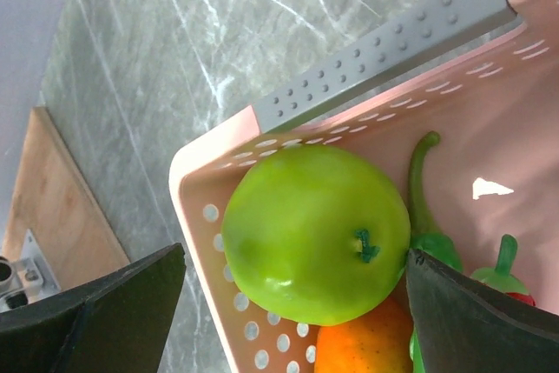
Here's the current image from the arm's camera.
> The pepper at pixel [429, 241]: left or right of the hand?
Right.
